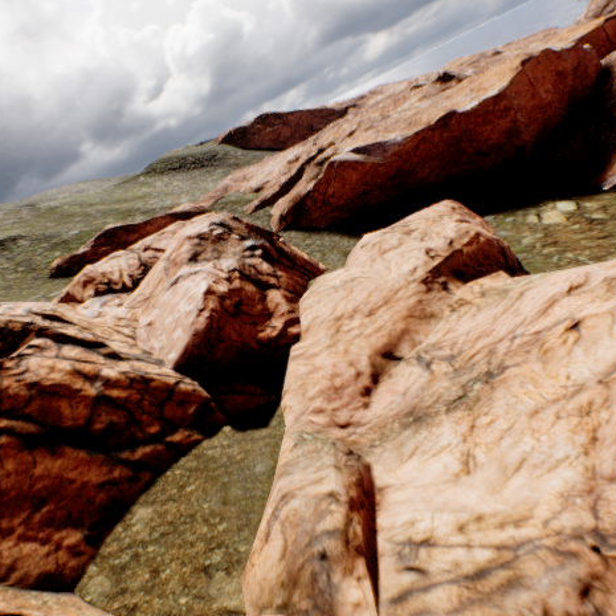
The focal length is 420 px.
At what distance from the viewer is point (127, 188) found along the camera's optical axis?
221 ft

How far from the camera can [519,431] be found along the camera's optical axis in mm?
12569

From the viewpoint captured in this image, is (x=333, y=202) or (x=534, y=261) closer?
(x=534, y=261)

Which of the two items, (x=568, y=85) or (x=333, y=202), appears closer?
(x=333, y=202)

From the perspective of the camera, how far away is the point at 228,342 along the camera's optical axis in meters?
19.9

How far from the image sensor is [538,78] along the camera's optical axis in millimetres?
41392

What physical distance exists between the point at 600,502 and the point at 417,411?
20.2ft

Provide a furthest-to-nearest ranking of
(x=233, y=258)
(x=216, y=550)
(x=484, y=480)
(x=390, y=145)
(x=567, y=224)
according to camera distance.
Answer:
(x=390, y=145) → (x=567, y=224) → (x=233, y=258) → (x=216, y=550) → (x=484, y=480)

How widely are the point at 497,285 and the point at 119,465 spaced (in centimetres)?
1824

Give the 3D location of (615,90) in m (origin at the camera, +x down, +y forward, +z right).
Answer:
(-22.85, 48.45, 32.12)

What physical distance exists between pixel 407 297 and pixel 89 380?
15150 mm

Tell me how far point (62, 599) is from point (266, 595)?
6.34 metres

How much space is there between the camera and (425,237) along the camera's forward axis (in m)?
25.4

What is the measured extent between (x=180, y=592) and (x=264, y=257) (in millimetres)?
17376

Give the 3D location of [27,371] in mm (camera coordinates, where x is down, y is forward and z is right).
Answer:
(2494, 15641, -11028)

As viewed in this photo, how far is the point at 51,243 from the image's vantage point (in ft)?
150

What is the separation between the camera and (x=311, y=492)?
12063 millimetres

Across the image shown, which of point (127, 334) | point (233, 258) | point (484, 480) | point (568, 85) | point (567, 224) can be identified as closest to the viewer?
point (484, 480)

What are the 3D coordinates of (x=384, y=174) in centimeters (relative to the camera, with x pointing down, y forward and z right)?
(-1195, 3910, 671)

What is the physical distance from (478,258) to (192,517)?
61.2 feet

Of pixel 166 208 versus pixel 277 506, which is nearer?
pixel 277 506

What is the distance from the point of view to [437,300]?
21.5 metres

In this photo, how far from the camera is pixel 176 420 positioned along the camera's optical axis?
17233 millimetres
